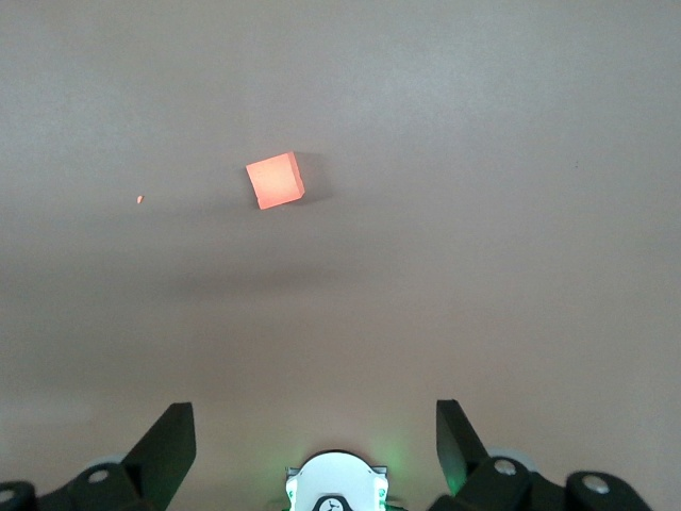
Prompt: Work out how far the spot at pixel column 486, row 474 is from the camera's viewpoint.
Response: 0.102 m

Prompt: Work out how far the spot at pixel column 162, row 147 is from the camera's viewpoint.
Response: 0.609 m

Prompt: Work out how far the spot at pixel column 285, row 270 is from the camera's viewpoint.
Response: 0.660 m

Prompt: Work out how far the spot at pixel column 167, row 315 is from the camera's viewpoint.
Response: 0.690 m

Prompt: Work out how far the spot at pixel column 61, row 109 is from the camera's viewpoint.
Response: 0.598 m

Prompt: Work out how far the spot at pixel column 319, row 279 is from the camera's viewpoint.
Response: 0.662 m

